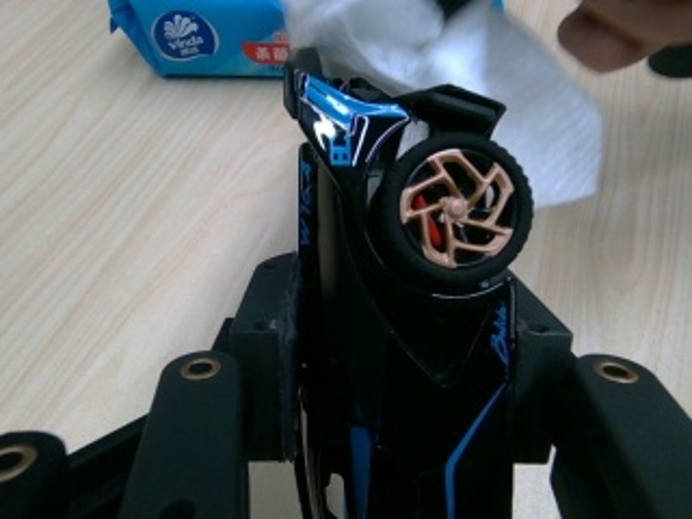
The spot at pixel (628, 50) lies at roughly 15.7 cm from the camera.
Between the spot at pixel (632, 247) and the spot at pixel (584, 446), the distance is 18.8 cm.
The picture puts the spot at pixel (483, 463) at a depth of 7.2 cm.
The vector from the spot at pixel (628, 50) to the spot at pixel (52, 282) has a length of 24.5 cm.
